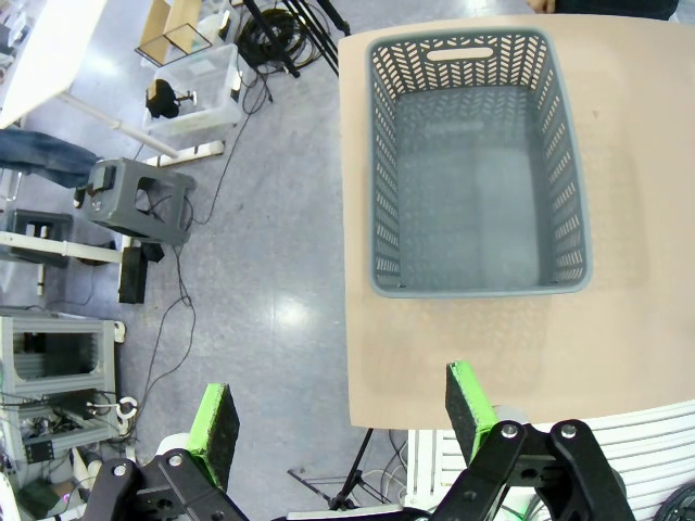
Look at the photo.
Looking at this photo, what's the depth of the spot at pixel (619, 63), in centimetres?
~43.3 cm
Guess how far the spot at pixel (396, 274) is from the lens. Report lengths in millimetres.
~485 mm
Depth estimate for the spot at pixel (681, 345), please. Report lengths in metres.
~0.379 m
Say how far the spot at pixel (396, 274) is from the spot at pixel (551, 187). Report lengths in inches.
~8.9 in
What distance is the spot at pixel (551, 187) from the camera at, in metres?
~0.438 m
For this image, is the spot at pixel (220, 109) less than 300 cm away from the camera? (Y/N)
Y
